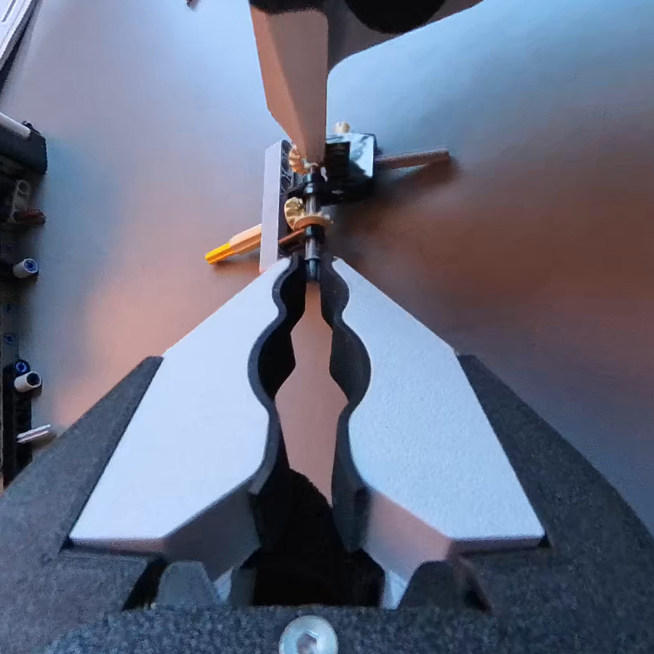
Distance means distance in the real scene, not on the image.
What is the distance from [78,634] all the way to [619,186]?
0.149m

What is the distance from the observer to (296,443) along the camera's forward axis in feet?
0.514

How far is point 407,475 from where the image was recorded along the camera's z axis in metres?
0.073

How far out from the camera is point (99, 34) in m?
0.244

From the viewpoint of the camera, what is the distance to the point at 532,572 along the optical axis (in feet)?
0.203

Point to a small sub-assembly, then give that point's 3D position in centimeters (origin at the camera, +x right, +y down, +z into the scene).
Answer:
(278, 202), at (-1.7, -4.2, 16.0)

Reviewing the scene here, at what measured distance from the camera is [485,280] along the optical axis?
0.462 feet

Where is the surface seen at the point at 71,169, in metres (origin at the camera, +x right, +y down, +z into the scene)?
(-0.127, -0.079, 0.233)

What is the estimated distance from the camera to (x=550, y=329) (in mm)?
131

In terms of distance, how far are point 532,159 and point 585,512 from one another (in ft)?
0.351

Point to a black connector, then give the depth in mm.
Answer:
(349, 165), 154 mm

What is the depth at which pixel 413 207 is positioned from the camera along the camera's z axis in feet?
0.505

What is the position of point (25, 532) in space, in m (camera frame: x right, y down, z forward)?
(-0.041, 0.028, 0.064)

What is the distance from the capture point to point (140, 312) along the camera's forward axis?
0.643 feet

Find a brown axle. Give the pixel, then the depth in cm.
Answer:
(413, 158), 15.2 cm
